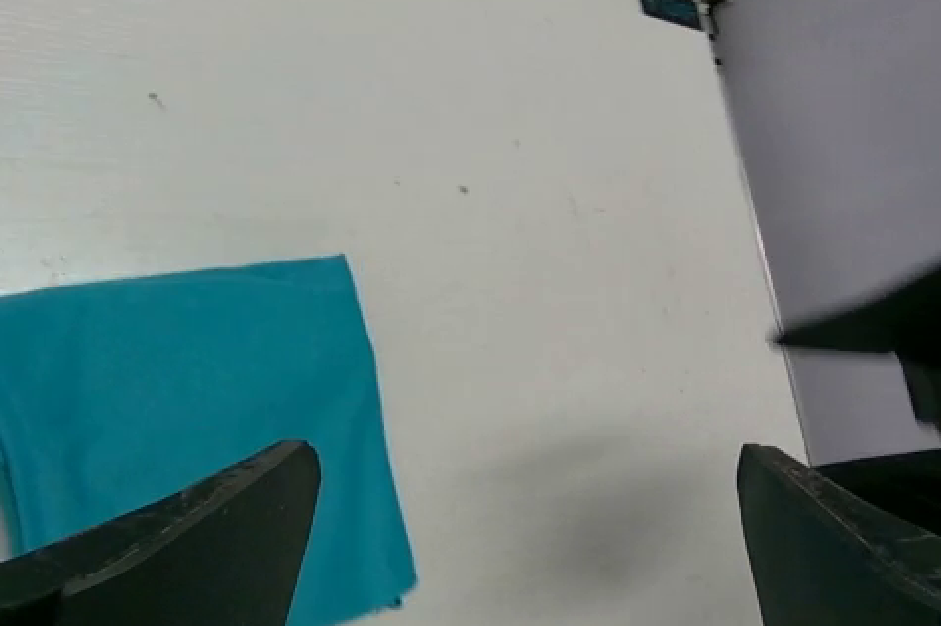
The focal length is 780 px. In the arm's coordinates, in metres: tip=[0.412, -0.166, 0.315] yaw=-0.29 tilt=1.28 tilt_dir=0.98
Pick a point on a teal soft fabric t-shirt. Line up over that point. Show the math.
Teal soft fabric t-shirt: at (111, 395)
Spot straight below the gripper: (84, 532)
Offset right in the picture ≈ -0.008 m (measured in the arm's xy plane; from this camera angle, the point appears right of the landing spot)
Offset up in the picture ≈ 0.057 m
Picture right, in the arm's axes = (cos(yaw), sin(yaw)) = (cos(-0.29), sin(-0.29)) = (0.958, -0.286)
Picture up, in the arm's axes = (-sin(yaw), cos(yaw)) = (0.286, 0.958)
Move = offset right * picture right + offset up * picture up = -0.008 * (0.958, -0.286) + 0.057 * (0.286, 0.958) = (0.009, 0.057) m
Target = tip + move = (0.412, -0.166) + (0.009, 0.057) = (0.421, -0.109) m
Distance to move = sqrt(0.009^2 + 0.057^2) = 0.058 m
Lined up already (within 0.02 m)? 0.058 >= 0.02, so no
